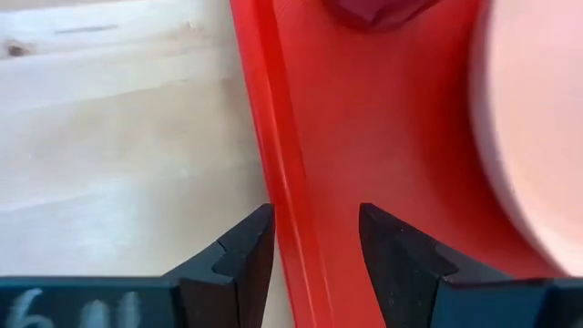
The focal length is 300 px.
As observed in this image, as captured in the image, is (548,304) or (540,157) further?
(540,157)

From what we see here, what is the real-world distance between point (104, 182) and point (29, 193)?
0.098 ft

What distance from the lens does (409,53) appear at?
146 mm

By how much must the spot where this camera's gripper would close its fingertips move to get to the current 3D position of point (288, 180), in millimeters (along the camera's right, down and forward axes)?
(-12, -13, 17)

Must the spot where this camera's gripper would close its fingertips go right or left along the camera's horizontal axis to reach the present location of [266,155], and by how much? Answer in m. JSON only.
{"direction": "left", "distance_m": 0.022}

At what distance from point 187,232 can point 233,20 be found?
0.098m

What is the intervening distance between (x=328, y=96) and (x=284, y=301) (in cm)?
9.9

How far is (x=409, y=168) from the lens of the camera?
149 millimetres

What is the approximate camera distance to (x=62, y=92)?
12.9cm

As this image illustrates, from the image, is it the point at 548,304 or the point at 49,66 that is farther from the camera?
the point at 49,66

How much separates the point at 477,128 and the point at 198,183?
13.6cm

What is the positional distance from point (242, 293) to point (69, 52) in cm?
13.4

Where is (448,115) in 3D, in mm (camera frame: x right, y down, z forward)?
(80, -26, 151)

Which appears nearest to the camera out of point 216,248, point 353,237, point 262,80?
point 216,248

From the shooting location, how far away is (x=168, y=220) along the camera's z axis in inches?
5.48

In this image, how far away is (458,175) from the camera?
0.153m

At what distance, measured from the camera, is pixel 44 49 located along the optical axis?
0.126 meters

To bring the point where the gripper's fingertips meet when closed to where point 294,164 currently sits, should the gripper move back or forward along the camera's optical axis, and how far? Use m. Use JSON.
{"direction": "forward", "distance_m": 0.022}

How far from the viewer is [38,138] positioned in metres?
0.127

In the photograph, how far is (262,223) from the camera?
86 mm

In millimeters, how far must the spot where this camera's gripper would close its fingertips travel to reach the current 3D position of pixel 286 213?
20

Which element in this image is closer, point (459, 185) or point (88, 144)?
point (88, 144)

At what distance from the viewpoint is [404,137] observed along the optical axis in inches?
5.84

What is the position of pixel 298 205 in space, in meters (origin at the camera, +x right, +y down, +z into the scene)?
(0.002, 0.017, 0.130)

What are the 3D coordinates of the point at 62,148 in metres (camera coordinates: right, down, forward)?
(-0.102, -0.008, 0.129)

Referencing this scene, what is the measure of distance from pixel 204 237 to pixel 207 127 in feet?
0.172

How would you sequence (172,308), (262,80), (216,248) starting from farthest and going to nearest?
(262,80)
(216,248)
(172,308)
